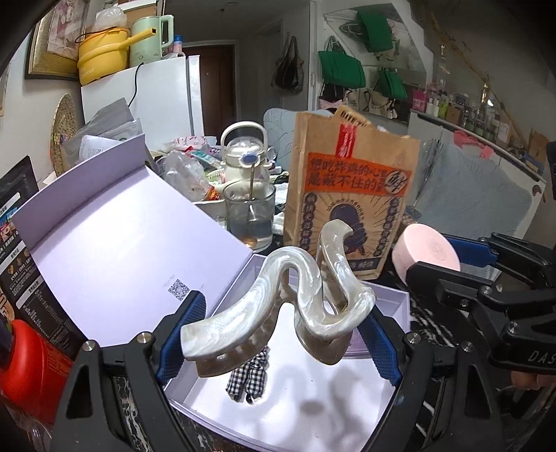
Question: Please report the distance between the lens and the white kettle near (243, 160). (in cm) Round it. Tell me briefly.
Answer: The camera is 37 centimetres from the white kettle near (243, 160).

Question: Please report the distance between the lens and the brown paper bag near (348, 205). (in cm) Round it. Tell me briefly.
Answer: The camera is 25 centimetres from the brown paper bag near (348, 205).

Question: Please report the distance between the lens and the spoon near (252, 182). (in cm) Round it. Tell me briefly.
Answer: The camera is 37 centimetres from the spoon near (252, 182).

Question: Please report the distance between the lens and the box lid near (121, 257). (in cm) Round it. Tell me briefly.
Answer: The camera is 19 centimetres from the box lid near (121, 257).

